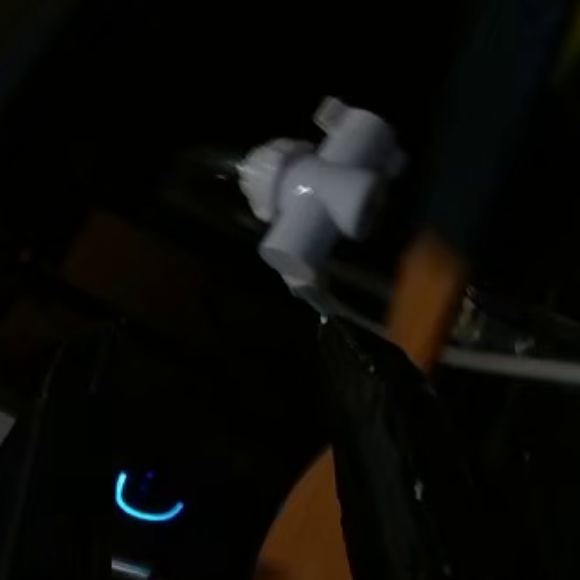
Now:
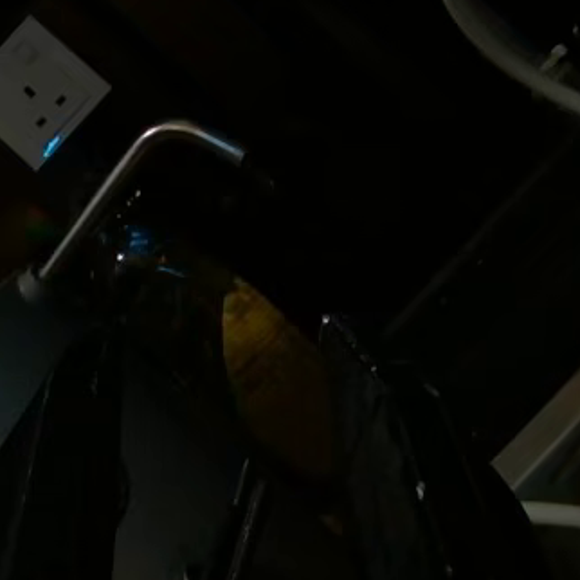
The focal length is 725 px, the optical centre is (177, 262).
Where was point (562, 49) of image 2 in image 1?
[471, 304]
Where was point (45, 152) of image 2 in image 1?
hidden
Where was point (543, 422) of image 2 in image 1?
out of view
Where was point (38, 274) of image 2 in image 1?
out of view
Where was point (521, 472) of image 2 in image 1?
out of view
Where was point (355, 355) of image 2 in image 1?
on the gripper
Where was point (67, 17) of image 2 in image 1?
[2, 383]
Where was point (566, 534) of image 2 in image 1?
out of view
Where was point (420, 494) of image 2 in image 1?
on the gripper
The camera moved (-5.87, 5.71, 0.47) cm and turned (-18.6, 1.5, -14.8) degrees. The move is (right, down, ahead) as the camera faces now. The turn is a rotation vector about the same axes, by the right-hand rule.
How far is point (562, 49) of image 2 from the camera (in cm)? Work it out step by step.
Same point in image 1: (471, 304)
Lens distortion: small
Corrected for the turn = (471, 304) rotated by (18.6, -1.5, 14.8) degrees = (464, 141)
Shift in x = 464 - 562 = -98 px
Pixels from centre = 464 - 177 = 287 px
Depth = (focal length · move right - pixels from centre · move ahead) / shift = (725 · (-5.87) - 287 · 0.47) / (-98) = (-4255.75 - 134.89) / (-98) = -4390.64 / (-98) = 44.8 cm
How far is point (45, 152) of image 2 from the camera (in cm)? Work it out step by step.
Same point in image 1: hidden, so can't triangulate
Estimated depth ≈ 50.8 cm
